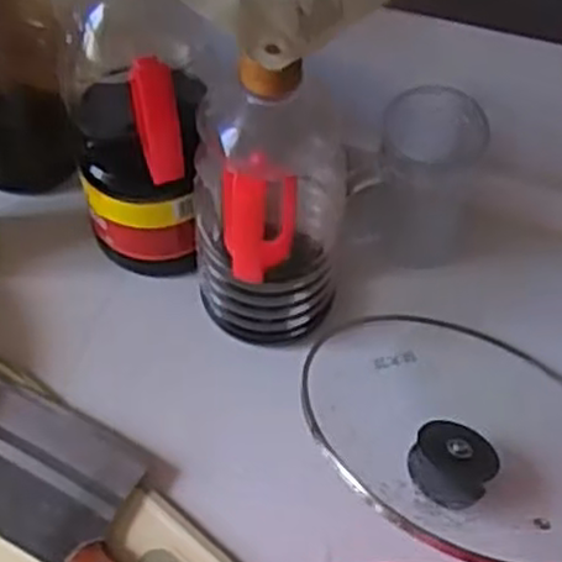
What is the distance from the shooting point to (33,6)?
63.5cm

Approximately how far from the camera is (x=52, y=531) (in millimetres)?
566

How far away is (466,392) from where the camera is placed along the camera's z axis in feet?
2.071

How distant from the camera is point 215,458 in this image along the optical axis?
2.019 ft

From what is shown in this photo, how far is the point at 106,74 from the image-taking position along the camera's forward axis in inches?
21.47

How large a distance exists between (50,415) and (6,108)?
0.747 ft

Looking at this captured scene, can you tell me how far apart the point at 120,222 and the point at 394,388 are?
0.737 ft

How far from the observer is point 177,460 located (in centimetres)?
60.9

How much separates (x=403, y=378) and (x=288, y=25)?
1.095 feet

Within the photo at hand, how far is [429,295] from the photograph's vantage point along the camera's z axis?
683 mm

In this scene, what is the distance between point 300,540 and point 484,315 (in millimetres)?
227

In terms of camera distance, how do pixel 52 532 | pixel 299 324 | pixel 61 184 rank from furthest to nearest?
pixel 61 184, pixel 299 324, pixel 52 532

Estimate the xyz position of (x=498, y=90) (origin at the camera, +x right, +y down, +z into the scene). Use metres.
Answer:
(0.163, -0.143, 0.661)

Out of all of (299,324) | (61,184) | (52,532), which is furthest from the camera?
(61,184)

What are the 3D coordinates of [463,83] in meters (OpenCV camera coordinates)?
(0.134, -0.145, 0.646)

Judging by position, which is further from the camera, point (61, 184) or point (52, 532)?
point (61, 184)

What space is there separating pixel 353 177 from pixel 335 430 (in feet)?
0.657

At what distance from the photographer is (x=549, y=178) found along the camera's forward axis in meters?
0.695

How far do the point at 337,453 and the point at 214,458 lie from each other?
13.6 centimetres

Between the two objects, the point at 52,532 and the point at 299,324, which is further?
the point at 299,324

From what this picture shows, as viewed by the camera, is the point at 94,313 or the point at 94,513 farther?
the point at 94,313

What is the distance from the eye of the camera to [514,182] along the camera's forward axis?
692mm

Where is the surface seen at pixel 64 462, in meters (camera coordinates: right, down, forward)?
(-0.144, 0.121, 0.593)
